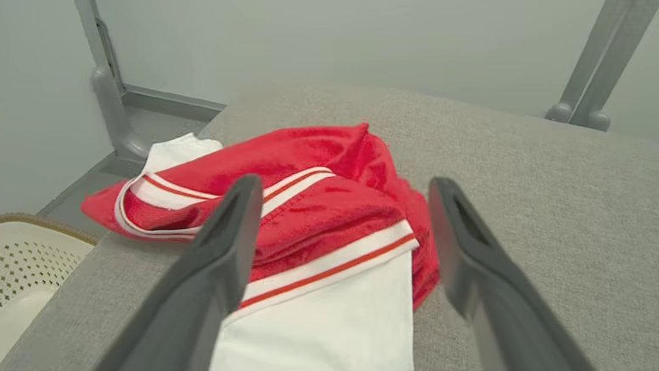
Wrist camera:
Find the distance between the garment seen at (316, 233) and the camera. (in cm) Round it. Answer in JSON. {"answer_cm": 24}
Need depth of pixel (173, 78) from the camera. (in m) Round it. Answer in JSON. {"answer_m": 0.96}
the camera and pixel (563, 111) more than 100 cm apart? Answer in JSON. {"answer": false}
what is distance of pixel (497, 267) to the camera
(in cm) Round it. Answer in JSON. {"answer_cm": 8}
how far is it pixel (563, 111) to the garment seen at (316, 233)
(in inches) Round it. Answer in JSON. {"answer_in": 27}
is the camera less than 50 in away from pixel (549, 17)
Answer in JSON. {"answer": true}
